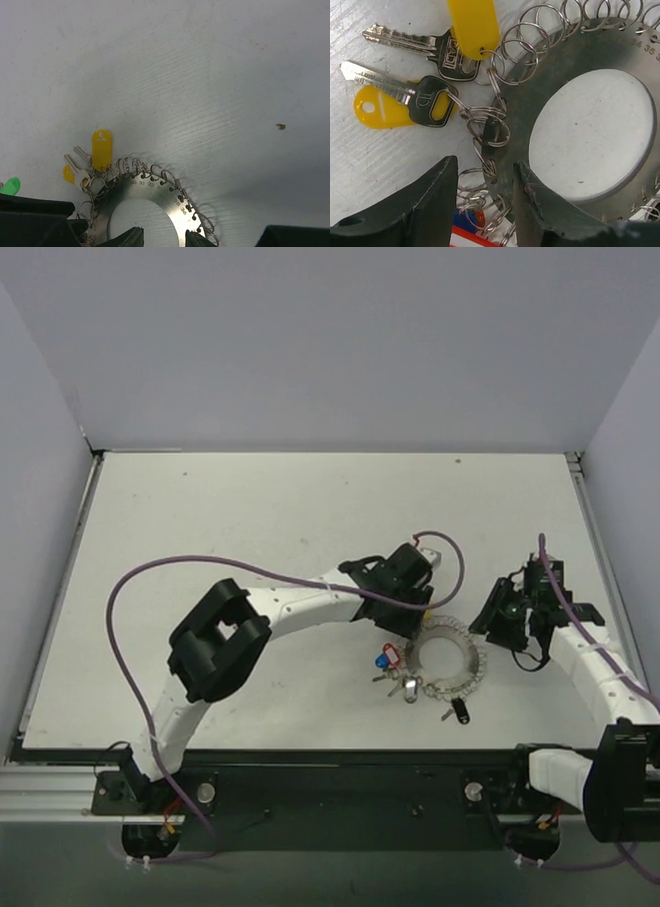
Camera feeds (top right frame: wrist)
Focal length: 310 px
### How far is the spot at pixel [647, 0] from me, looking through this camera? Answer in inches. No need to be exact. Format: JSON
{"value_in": 7}

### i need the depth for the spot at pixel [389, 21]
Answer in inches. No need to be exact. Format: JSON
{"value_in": 5}

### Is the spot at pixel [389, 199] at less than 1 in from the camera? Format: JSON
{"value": false}

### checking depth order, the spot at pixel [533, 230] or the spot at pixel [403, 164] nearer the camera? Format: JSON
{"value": "spot at pixel [533, 230]"}

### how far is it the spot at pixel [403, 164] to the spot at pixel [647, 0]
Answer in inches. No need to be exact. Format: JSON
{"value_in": 6}

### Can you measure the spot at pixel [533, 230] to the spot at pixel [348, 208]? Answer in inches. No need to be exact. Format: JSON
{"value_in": 5}

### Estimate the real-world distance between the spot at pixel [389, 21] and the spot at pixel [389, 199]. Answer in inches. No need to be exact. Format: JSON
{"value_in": 3}

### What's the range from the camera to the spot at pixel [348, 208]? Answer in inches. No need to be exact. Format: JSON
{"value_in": 6}

